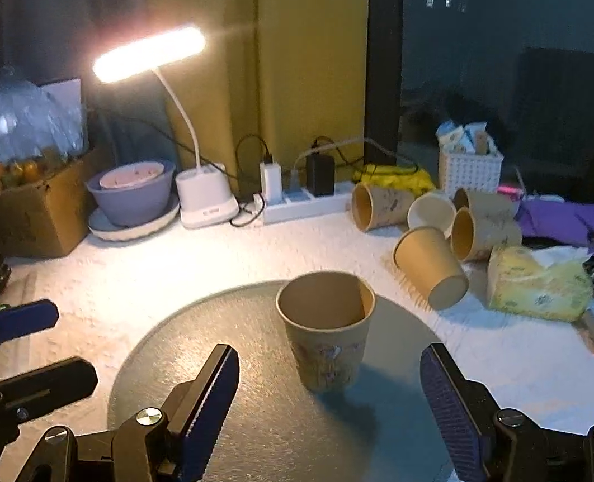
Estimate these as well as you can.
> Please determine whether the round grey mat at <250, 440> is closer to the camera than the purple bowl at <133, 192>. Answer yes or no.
yes
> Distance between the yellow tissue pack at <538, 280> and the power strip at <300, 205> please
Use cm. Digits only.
38.0
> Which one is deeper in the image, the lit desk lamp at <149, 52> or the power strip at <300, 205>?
power strip
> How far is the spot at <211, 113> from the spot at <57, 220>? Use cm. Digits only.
31.3
